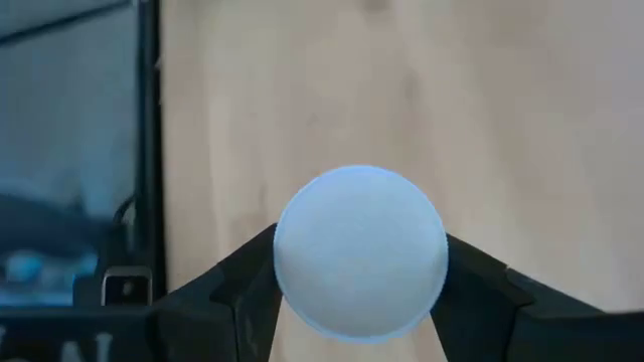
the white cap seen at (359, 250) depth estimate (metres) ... 0.08
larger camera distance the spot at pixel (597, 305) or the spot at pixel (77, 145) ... spot at pixel (77, 145)
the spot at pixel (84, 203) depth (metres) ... 0.30
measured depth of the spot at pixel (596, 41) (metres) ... 0.25
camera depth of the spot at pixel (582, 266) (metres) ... 0.21
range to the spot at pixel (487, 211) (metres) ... 0.23
